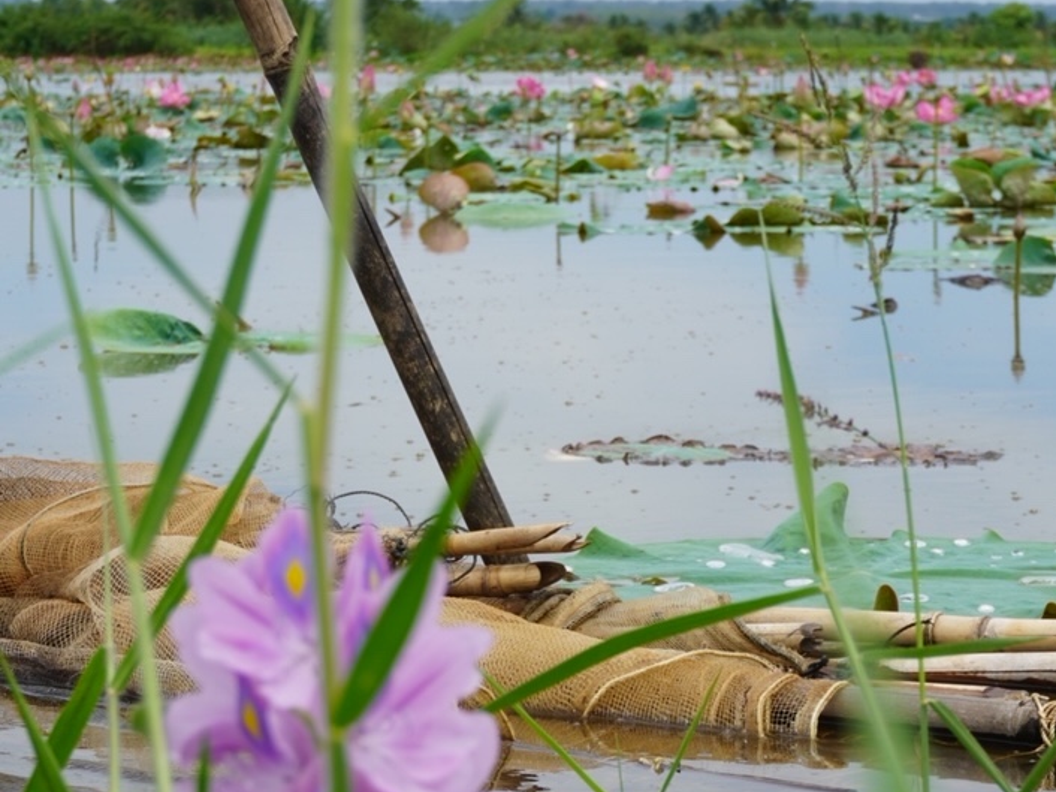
The straight-line distance between the green grass blade at (634, 644) and the lily pad at (892, 557) is 7 ft.
From the lens, the lily pad at (892, 557) is about 11 ft away.
Along the camera's viewing axis, the green grass blade at (634, 644) is 4 ft out.
Of the spot at (771, 704) and the spot at (268, 583), the more distant from the viewpoint is the spot at (771, 704).
